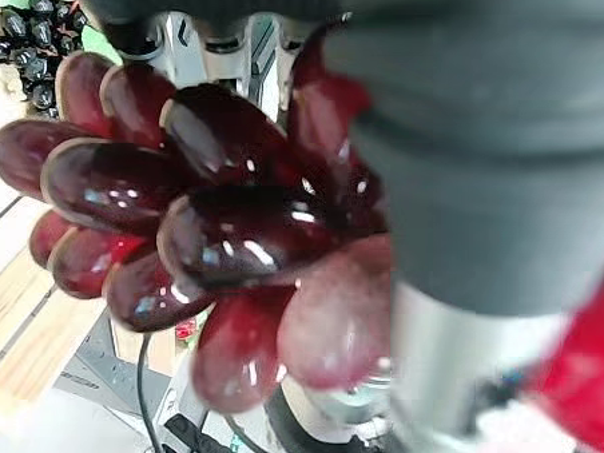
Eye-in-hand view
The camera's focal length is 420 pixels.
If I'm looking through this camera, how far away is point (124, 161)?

97 millimetres.

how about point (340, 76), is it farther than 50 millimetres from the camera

Yes.

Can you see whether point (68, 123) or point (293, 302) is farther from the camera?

Point (68, 123).

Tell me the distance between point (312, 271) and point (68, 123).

85 millimetres.

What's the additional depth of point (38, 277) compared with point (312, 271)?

315 millimetres.

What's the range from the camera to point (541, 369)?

77 millimetres.

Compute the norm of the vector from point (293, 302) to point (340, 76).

49 millimetres.

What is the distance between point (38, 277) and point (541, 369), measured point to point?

460 millimetres.

